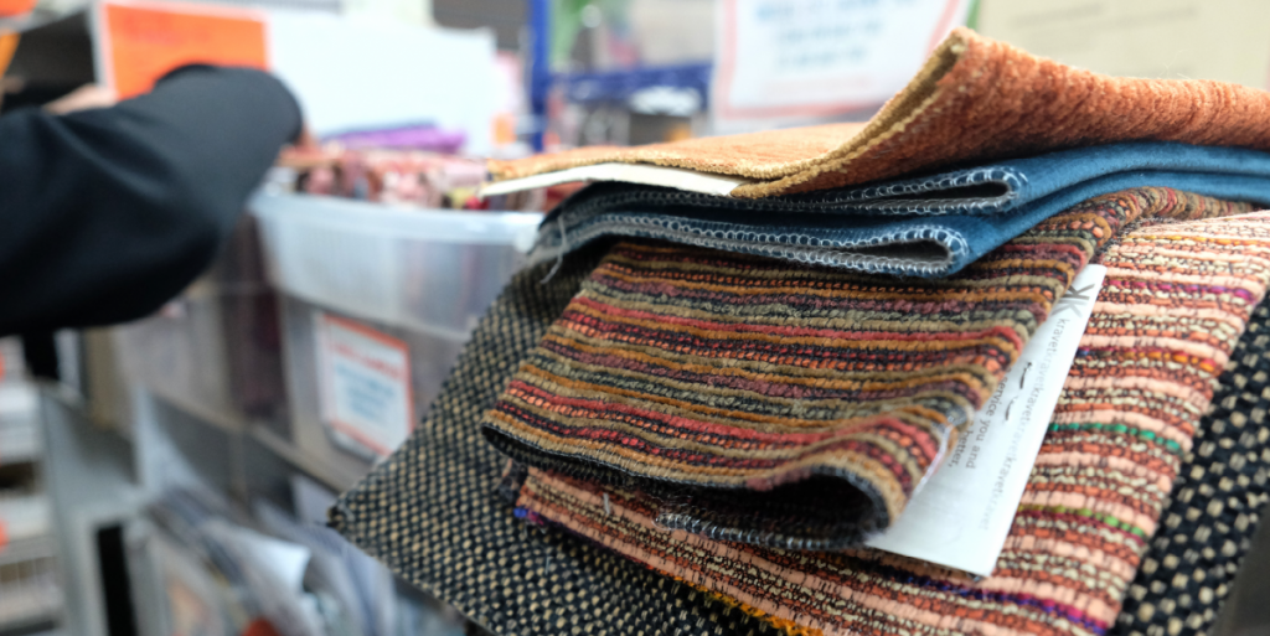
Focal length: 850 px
As the crow flies, the clear plastic bin at (x=378, y=300) to the white paper tag at (x=996, y=448) is 20.0 in.
The camera is separated from the striped multicolor fabric at (x=790, y=377) by 13.5 in.
In this photo, of the clear plastic bin at (x=378, y=300) and the white paper tag at (x=996, y=448), the more distant one is the clear plastic bin.
